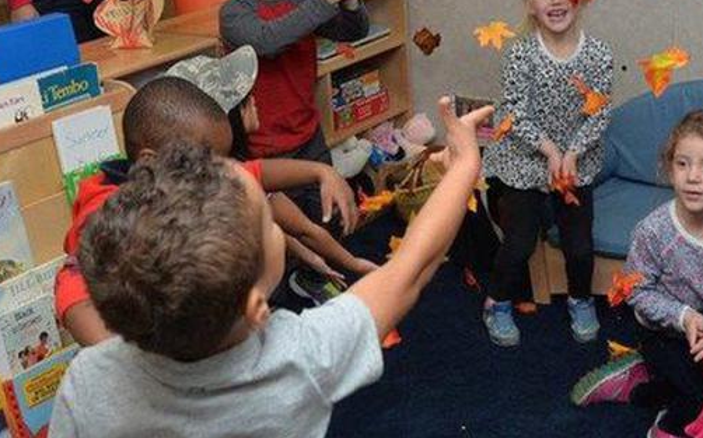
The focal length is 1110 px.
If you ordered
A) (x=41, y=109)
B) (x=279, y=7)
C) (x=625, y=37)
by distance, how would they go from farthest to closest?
(x=625, y=37), (x=279, y=7), (x=41, y=109)

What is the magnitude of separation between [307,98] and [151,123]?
4.15 ft

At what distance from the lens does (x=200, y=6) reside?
403cm

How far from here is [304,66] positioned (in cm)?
340

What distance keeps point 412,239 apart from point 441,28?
9.88 feet

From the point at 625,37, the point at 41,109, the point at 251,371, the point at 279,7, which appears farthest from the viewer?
the point at 625,37

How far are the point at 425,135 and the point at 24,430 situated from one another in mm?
2252

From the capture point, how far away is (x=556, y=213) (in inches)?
138

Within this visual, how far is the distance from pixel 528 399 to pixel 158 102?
58.9 inches

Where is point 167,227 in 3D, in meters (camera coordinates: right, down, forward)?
(-0.21, 0.01, 1.29)

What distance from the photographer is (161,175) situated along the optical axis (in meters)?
1.36

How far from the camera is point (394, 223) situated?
435 cm

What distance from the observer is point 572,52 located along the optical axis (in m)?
3.40

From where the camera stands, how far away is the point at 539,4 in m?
3.36

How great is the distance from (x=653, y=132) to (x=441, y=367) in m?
1.15

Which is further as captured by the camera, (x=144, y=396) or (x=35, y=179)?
(x=35, y=179)

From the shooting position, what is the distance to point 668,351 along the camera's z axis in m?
2.76

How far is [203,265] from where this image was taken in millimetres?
1279

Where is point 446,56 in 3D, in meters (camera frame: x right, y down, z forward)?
(0.39, -0.66, 4.50)

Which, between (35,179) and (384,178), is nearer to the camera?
(35,179)

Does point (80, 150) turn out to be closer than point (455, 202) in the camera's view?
No

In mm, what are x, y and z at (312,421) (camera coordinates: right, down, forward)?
(-48, 260, 1448)

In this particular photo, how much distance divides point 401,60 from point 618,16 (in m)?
0.99
